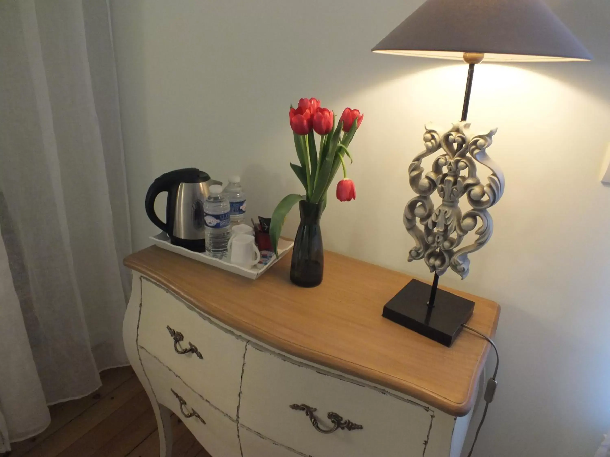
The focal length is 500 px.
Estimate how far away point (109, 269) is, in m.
1.945
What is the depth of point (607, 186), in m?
1.135
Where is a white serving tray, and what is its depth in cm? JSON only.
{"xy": [219, 262], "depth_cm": 132.8}
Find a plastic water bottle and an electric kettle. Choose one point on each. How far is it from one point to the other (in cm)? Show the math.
Plastic water bottle: at (216, 222), depth ≈ 135.6 cm
Electric kettle: at (182, 206), depth ≈ 140.5 cm
Difference across the image ≈ 11.7 cm
Depth difference = 140.5 - 135.6 = 4.9 cm
Total distance = √(difference across the image² + depth difference²) = √(11.7² + 4.9²) = 12.7 cm
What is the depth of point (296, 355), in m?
1.065
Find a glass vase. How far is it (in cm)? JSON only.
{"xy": [308, 247], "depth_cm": 124.6}
